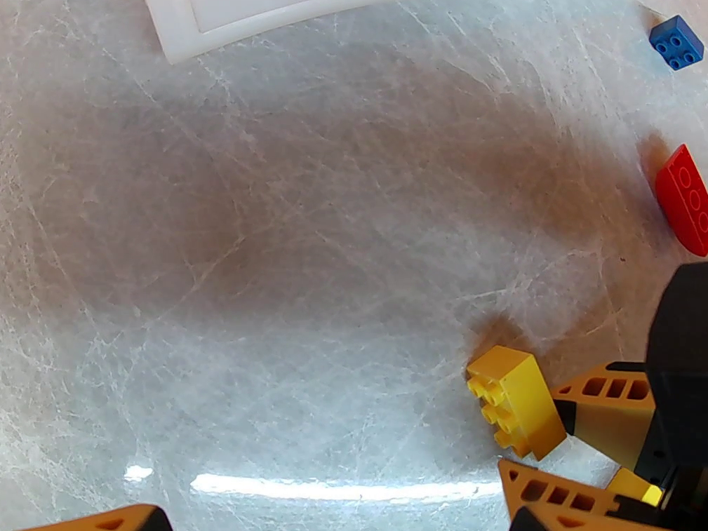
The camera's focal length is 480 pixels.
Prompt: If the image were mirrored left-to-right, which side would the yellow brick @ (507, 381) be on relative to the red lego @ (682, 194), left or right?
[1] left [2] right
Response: 2

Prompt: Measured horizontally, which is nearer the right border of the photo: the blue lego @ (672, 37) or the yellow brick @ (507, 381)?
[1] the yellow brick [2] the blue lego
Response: 2

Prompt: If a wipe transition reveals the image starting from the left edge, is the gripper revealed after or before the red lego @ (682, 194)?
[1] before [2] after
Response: 1

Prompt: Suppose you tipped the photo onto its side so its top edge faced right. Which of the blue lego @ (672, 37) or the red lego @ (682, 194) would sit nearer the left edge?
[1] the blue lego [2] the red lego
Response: 2

